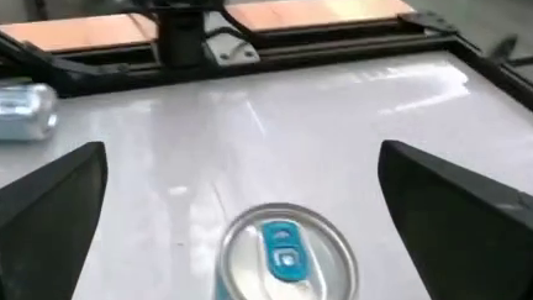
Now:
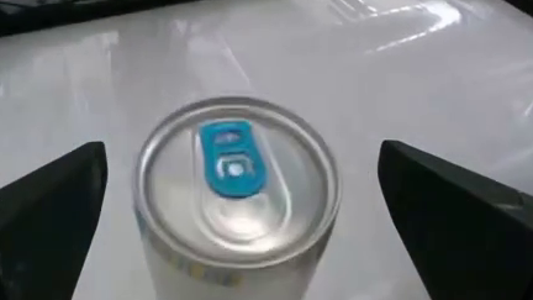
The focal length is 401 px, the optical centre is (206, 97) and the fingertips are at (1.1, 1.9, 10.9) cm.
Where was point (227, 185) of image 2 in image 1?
[282, 271]
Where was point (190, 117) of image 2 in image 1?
[253, 216]
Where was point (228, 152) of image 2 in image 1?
[282, 246]
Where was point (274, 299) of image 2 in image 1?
out of view
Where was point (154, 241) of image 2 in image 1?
out of view
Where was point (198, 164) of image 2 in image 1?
[261, 253]
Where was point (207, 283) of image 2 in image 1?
out of view
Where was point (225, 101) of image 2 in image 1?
[277, 205]
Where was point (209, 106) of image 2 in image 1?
[266, 209]
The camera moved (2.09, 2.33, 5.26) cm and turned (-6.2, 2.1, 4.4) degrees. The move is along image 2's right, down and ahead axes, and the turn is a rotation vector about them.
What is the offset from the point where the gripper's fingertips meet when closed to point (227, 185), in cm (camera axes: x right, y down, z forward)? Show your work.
Match in image 1: (282, 271)
Lens distortion: small
Corrected for the turn = (282, 271) rotated by (6.2, -2.1, -4.4) degrees = (275, 215)
Shift in x = 275 - 227 = 48 px
Pixels from centre = 275 - 206 = 69 px
Depth = (focal length * move right - pixels from centre * move ahead) / shift = (401 * 2.09 - 69 * 5.26) / 48 = (838.09 - 362.94) / 48 = 475.15 / 48 = 9.9 cm
Right of the camera = (x - centre x) * depth / focal length = (227 - 206) * 9.9 / 401 = 0.5 cm
Down from the camera = (y - centre y) * depth / focal length = (185 - 97) * 9.9 / 401 = 2.2 cm
From the fingertips = (right, down, depth) - fingertips = (0.5, 2.2, 9.9) - (1.1, 1.9, 10.9) = (-0.6, 0.3, -1.0) cm
Between the fingers? yes
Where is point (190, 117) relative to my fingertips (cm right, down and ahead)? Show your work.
Match in image 1: (253, 216)
Lens distortion: small
Corrected for the turn = (253, 216) rotated by (6.2, -2.1, -4.4) degrees = (244, 167)
Shift in x = 244 - 190 = 54 px
Pixels from centre = 244 - 206 = 38 px
Depth = (focal length * move right - pixels from centre * move ahead) / shift = (401 * 2.09 - 38 * 5.26) / 54 = (838.09 - 199.88) / 54 = 638.21 / 54 = 11.8 cm
Right of the camera = (x - centre x) * depth / focal length = (190 - 206) * 11.8 / 401 = -0.5 cm
Down from the camera = (y - centre y) * depth / focal length = (117 - 97) * 11.8 / 401 = 0.6 cm
From the fingertips = (right, down, depth) - fingertips = (-0.5, 0.6, 11.8) - (1.1, 1.9, 10.9) = (-1.6, -1.3, 0.9) cm
Between the fingers? maybe
